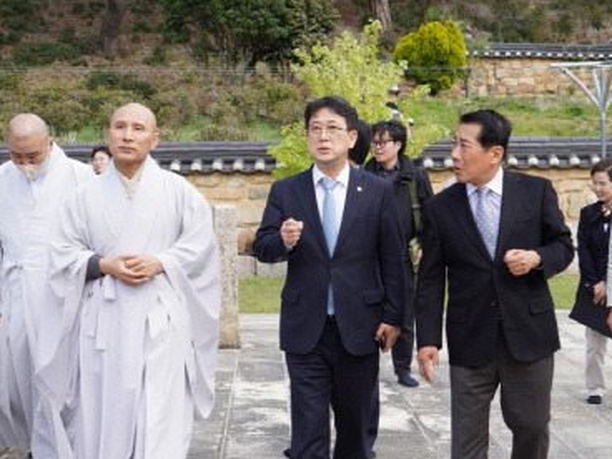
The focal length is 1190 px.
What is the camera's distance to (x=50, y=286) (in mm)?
5228

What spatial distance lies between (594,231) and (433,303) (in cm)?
288

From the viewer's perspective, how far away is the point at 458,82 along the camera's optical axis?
94.4ft

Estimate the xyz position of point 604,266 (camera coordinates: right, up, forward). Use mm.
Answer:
(1862, -234, 7396)

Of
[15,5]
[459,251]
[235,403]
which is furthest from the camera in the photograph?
[15,5]

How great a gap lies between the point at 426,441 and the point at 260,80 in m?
20.2

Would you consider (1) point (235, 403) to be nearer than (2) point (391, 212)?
No

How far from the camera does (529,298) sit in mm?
4821

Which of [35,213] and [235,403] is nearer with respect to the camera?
[35,213]

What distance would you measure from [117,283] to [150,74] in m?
25.6

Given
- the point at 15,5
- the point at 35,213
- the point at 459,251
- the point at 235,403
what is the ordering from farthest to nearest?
the point at 15,5 → the point at 235,403 → the point at 35,213 → the point at 459,251

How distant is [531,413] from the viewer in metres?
4.83

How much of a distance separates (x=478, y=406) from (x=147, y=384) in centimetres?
137

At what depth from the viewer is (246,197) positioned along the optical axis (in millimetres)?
17889

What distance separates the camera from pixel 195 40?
31.4m

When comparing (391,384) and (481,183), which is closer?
(481,183)

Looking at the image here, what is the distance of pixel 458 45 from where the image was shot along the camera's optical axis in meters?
28.1

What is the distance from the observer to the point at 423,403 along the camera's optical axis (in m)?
7.92

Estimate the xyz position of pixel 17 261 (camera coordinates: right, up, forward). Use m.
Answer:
(-1.44, -0.16, 5.91)

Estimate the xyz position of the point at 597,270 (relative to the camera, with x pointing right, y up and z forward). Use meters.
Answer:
(1.84, -0.26, 7.45)

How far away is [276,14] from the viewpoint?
28.7 meters

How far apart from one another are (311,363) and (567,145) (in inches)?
555

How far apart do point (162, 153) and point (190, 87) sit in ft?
35.9
